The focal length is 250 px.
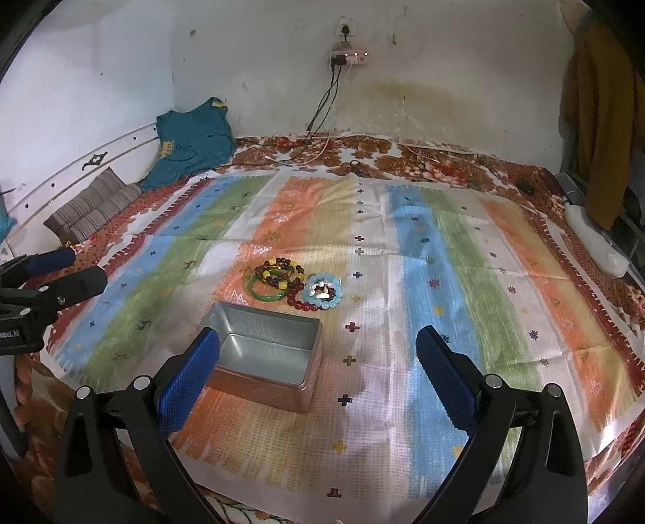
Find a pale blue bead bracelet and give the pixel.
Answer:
(323, 295)

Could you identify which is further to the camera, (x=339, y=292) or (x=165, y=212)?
(x=165, y=212)

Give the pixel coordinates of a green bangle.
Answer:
[266,298]

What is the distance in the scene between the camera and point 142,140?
0.859 meters

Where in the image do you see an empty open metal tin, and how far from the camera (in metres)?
(262,389), 0.220 metres

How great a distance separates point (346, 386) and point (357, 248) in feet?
0.886

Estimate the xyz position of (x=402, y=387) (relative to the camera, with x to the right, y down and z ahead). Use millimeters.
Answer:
(98, 150, 263)

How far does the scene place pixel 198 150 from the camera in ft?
2.918

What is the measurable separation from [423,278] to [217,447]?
0.407 m

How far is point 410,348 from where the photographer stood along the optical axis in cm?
30.9

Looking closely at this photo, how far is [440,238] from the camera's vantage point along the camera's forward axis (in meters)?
0.512

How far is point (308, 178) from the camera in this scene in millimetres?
765

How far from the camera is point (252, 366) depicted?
11.42 inches

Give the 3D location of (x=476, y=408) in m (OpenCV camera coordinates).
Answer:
(0.049, 0.046, 0.057)

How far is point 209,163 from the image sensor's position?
2.917ft

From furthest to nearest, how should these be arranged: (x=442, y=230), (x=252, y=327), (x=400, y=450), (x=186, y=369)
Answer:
(x=442, y=230) > (x=252, y=327) > (x=400, y=450) > (x=186, y=369)

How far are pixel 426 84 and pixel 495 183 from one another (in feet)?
1.675

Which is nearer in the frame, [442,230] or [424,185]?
[442,230]

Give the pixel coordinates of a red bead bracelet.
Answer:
(300, 303)

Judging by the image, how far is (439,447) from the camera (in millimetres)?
195

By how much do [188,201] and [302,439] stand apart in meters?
0.716
